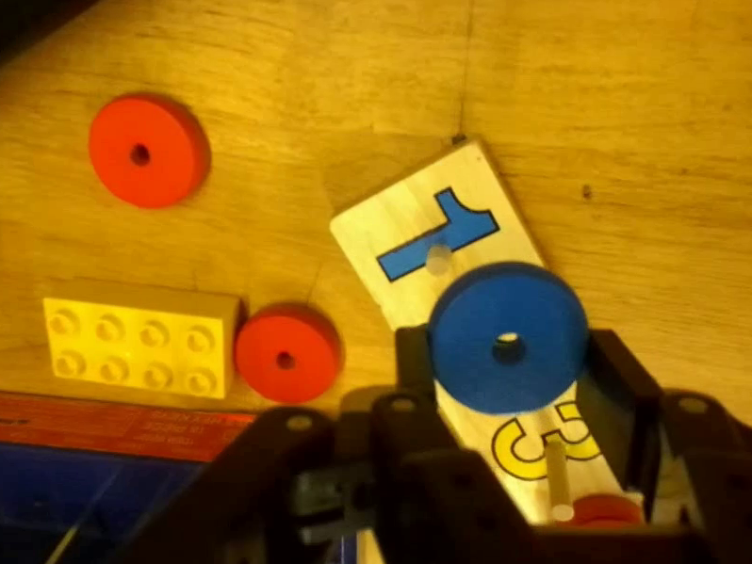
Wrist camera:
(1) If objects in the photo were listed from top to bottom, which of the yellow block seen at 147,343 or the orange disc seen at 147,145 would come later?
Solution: The yellow block.
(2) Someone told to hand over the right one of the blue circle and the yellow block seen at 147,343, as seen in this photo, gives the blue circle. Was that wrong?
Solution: No.
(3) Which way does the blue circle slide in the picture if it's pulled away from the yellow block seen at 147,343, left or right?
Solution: Right.
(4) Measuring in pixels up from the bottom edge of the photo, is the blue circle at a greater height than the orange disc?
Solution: No.
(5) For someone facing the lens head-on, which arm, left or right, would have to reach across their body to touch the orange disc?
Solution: Left.
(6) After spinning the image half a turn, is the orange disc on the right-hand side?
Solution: Yes.
